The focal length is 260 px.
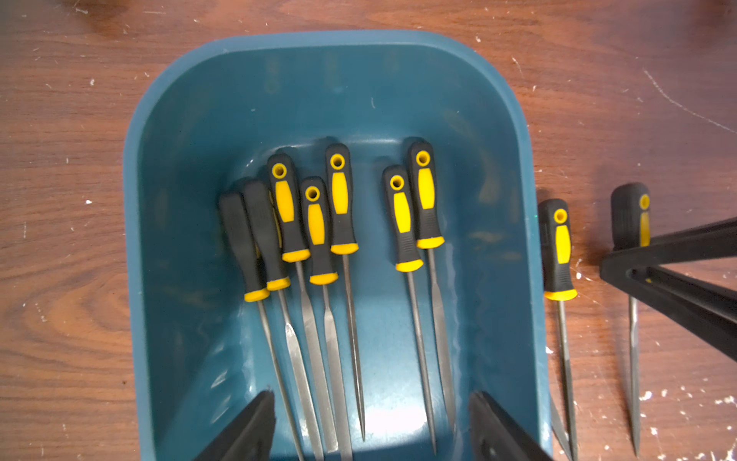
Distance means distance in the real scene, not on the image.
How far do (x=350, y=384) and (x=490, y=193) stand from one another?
13.7cm

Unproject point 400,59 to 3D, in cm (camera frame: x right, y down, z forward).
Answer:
(1.4, -7.7, 11.2)

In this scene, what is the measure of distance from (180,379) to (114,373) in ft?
0.304

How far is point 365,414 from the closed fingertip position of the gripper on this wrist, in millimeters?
88

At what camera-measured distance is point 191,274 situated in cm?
12.6

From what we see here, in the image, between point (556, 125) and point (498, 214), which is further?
point (556, 125)

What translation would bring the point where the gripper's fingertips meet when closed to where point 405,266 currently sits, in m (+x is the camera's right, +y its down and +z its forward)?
(0.023, -0.040, 0.066)

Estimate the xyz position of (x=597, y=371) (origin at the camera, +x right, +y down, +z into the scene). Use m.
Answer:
(0.160, 0.079, 0.180)

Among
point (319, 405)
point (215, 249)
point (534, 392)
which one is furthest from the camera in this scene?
point (319, 405)

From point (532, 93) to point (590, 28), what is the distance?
0.062 metres

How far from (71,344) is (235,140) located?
0.158 metres

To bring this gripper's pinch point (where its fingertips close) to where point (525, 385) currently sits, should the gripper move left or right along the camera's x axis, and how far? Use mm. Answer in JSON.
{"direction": "right", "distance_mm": 69}

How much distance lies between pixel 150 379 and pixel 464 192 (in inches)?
6.92

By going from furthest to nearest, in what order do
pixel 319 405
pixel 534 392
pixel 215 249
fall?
pixel 319 405
pixel 215 249
pixel 534 392

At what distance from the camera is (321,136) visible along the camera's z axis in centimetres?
16.4

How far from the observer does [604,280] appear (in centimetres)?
16.8

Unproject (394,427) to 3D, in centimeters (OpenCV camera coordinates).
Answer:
(1.7, 10.8, 16.9)

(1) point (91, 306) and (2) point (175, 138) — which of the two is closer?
(2) point (175, 138)

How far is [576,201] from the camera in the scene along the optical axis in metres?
0.181

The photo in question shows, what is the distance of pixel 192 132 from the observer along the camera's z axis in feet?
0.391

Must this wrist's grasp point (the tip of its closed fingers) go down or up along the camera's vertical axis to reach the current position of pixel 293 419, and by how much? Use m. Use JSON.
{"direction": "down", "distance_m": 0.051}

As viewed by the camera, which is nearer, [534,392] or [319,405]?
[534,392]

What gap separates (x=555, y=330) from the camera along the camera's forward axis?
0.179 meters

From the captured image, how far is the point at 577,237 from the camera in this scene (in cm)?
18.0

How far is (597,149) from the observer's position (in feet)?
0.599

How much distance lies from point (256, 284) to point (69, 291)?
0.400 feet

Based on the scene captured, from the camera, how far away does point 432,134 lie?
0.157m
